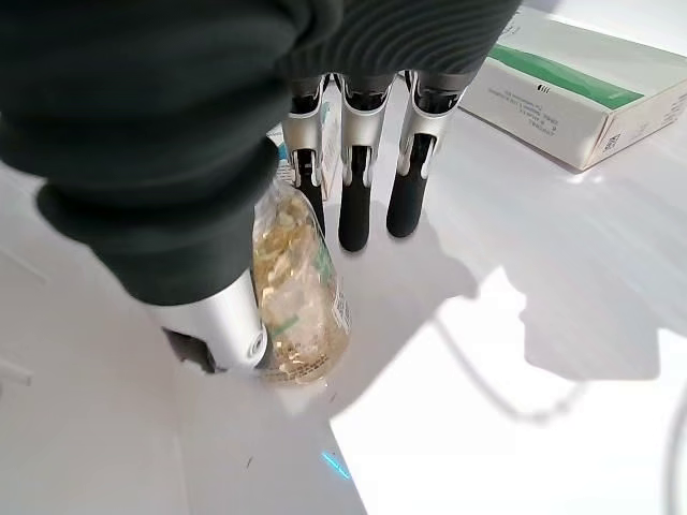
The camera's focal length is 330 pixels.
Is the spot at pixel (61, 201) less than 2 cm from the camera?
No.
